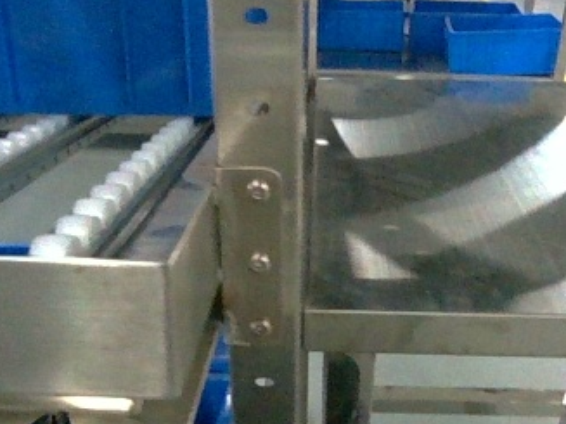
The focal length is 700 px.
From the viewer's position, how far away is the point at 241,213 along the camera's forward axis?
41.6 cm

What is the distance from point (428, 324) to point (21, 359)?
0.955 ft

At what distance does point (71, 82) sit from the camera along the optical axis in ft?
2.519

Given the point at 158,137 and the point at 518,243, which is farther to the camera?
the point at 158,137

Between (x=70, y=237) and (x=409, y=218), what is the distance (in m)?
0.331

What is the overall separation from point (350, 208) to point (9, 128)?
492 millimetres

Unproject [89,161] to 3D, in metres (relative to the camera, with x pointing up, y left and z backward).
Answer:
(0.053, 0.209, -0.756)

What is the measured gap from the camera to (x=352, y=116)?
0.899 m

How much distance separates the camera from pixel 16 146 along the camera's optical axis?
2.174 feet

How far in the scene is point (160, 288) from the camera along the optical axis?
0.949ft

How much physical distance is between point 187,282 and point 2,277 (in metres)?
0.082

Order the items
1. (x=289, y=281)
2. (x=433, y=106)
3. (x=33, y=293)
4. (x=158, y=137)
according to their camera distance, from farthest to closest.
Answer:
(x=433, y=106)
(x=158, y=137)
(x=289, y=281)
(x=33, y=293)

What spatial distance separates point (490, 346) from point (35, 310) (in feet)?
1.086

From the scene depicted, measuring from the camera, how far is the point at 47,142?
0.720 m

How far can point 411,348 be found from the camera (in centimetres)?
50.2

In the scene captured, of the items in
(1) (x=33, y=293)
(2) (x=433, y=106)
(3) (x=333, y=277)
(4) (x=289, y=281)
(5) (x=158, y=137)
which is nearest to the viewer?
(1) (x=33, y=293)

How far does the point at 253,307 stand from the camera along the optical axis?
1.470ft

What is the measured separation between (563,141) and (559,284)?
0.346 metres

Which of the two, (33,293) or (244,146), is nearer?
(33,293)

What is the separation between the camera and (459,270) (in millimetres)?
542

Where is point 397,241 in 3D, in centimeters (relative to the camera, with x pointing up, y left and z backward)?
(-2.6, -9.6, -59.0)

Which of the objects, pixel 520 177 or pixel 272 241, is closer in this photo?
pixel 272 241

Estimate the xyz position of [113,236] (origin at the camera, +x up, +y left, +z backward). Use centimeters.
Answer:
(-1.6, 10.8, -44.4)
